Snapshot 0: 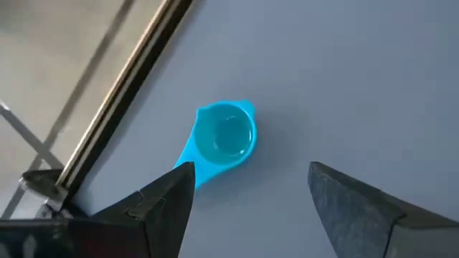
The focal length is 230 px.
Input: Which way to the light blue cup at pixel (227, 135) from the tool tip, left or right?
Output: left
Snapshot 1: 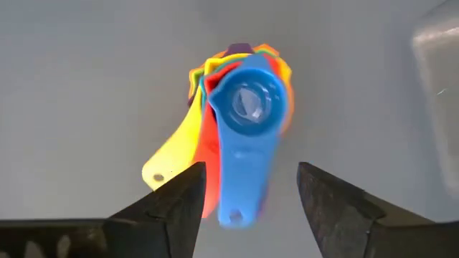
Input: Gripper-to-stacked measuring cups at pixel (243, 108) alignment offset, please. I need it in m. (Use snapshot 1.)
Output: Roughly 0.001 metres left and 0.011 metres up.
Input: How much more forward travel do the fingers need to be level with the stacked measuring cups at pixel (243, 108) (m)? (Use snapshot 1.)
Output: The stacked measuring cups at pixel (243, 108): 0.077 metres.
